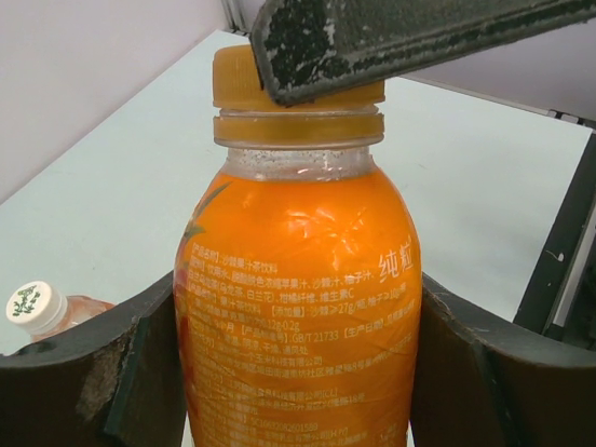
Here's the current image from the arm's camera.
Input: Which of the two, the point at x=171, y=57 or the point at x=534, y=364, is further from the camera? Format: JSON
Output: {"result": "point at x=171, y=57"}
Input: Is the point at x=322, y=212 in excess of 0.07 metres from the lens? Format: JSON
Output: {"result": true}
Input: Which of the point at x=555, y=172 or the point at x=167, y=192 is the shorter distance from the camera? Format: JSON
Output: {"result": "point at x=555, y=172"}
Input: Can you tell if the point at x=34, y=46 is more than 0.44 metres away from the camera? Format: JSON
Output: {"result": true}
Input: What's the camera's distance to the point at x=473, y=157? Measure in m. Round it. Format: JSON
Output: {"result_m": 0.56}
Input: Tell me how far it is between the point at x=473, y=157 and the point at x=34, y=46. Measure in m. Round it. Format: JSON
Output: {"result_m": 0.65}
